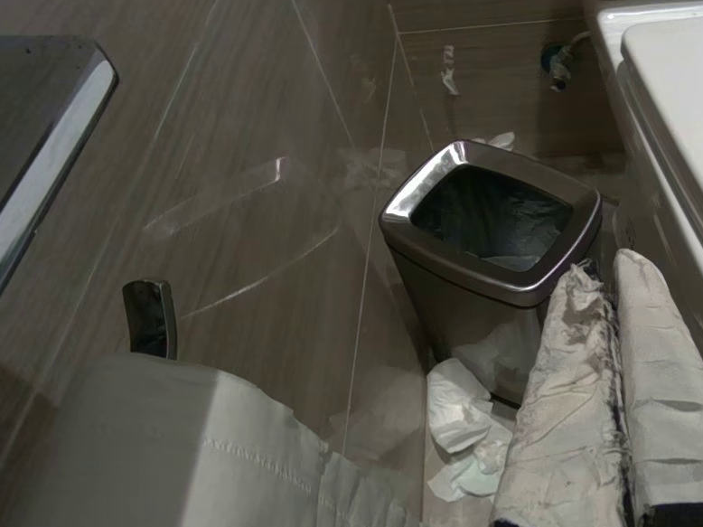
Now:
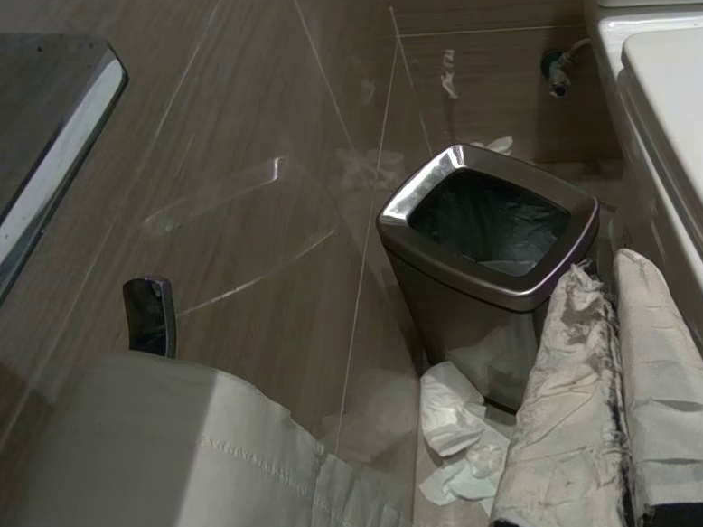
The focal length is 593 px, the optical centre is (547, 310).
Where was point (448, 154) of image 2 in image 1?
[449, 150]
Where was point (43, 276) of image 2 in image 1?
[46, 280]
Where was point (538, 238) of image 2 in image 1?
[542, 232]
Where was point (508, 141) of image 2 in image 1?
[510, 136]
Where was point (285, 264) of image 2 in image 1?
[288, 264]
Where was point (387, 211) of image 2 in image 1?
[389, 210]
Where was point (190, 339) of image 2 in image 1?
[193, 341]
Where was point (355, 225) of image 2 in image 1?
[358, 224]
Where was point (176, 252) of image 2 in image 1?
[178, 254]
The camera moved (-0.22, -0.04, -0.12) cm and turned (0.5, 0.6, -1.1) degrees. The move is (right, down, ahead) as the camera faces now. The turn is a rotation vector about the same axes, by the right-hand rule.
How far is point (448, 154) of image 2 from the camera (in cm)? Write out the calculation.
Same point in image 1: (449, 150)
Lens distortion: small
Without the rotation = (449, 150) rotated by (-0.5, -0.6, 1.1) degrees = (446, 153)
Shift in x = 446 − 448 = -2 px, too small to triangulate
Estimated depth ≈ 70.7 cm
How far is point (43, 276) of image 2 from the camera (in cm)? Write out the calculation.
Same point in image 1: (46, 280)
Lens distortion: small
Without the rotation = (46, 280) rotated by (-0.5, -0.6, 1.1) degrees = (36, 275)
Shift in x = 36 − 43 = -7 px, too small to triangulate
Estimated depth ≈ 23.6 cm
